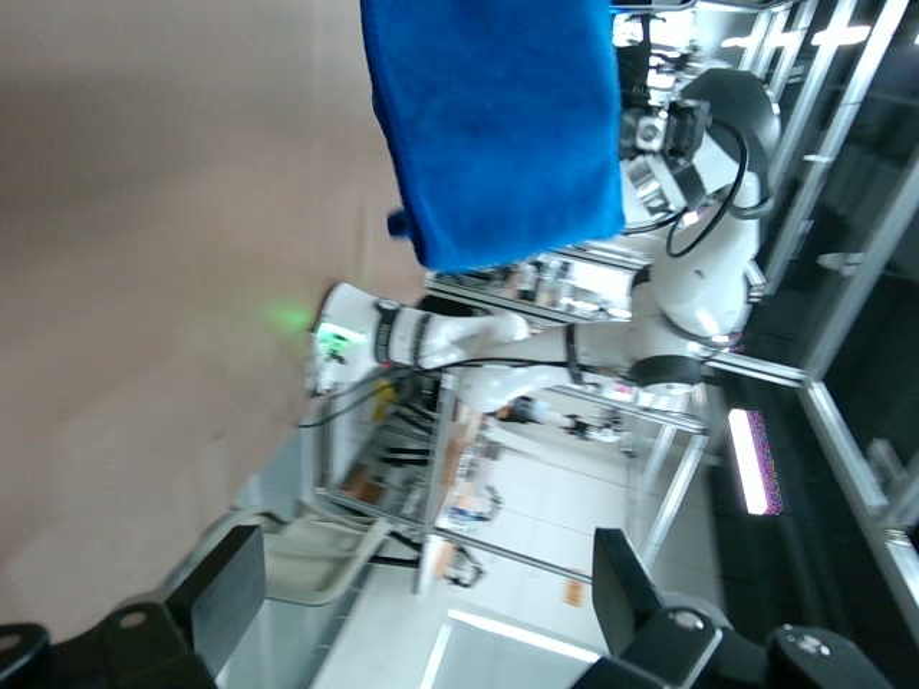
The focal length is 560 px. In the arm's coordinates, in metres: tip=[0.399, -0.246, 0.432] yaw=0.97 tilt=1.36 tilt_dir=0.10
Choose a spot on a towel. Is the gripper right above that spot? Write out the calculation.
Towel: at (496, 121)
Where the gripper would land: left of the image
Error right in the image ≈ 0.164 m
Error up in the image ≈ 0.041 m
Image right, in the arm's axes = (cos(yaw), sin(yaw)) = (cos(0.97), sin(0.97)) = (0.565, 0.825)
Image up, in the arm's axes = (-sin(yaw), cos(yaw)) = (-0.825, 0.565)
Move = error right × image right + error up × image up = 0.164 × (0.565, 0.825) + 0.041 × (-0.825, 0.565) = (0.059, 0.158) m
Target = tip + move = (0.399, -0.246) + (0.059, 0.158) = (0.458, -0.088) m
Distance to move = √(0.059² + 0.158²) = 0.169 m
Lined up (within 0.02 m)? 0.169 ≥ 0.02, so no
